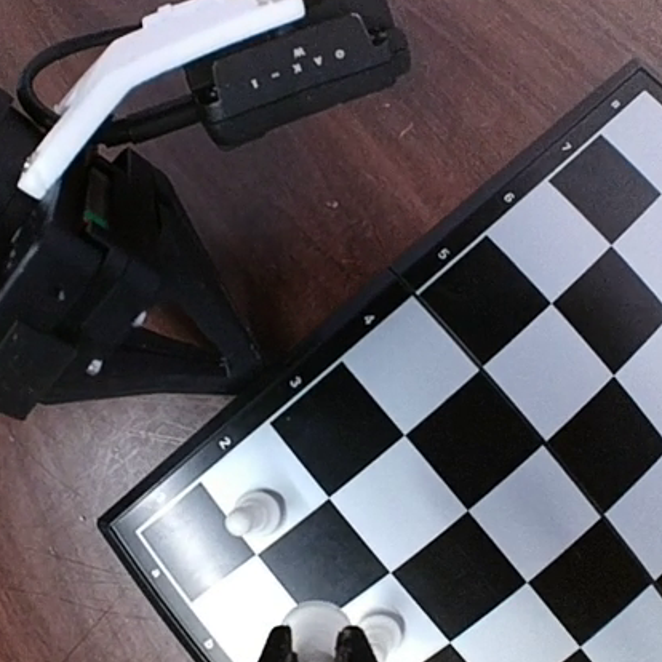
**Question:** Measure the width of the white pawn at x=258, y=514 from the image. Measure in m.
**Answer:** 0.018 metres

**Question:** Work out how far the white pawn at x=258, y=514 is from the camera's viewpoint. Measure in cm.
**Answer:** 17.0 centimetres

